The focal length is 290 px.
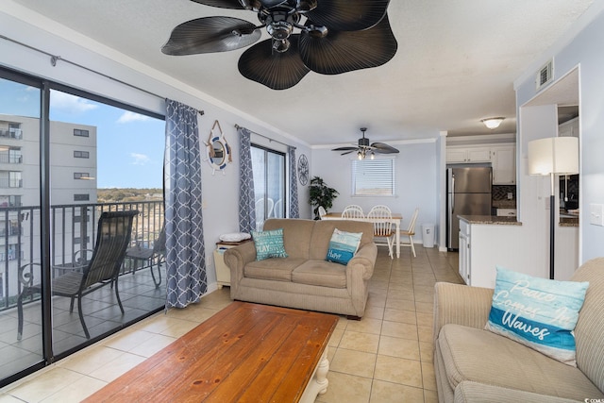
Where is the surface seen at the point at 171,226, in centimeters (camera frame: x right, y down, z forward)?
(-135, 25, 296)

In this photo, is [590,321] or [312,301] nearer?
[590,321]

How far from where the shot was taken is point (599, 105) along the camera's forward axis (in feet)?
5.86

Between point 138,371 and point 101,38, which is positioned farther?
point 101,38

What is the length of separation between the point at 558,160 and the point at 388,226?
12.0 ft

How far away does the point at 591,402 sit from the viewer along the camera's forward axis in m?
1.04

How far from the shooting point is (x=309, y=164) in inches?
289

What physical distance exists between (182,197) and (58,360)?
1611 mm

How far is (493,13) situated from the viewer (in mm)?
1979

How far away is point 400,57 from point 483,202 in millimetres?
4396

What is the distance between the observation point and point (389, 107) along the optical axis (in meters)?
4.12

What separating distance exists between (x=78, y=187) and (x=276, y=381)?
2.15 meters

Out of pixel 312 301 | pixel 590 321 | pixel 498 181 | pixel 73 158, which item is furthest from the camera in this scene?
pixel 498 181

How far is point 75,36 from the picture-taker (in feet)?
7.20

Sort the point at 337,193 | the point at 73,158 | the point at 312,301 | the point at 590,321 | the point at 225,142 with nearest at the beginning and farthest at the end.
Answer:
the point at 590,321
the point at 73,158
the point at 312,301
the point at 225,142
the point at 337,193

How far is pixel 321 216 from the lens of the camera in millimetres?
5863

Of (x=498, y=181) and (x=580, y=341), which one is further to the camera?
(x=498, y=181)

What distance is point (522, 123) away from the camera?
3.08 meters

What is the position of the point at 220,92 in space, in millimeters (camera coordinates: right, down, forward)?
(-997, -1337, 3500)

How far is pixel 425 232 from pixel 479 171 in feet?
5.37

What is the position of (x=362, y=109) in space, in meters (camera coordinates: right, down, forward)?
(0.90, -1.36, 4.21)

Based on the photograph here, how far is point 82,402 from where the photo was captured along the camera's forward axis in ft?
3.57

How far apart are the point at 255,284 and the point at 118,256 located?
4.34 ft
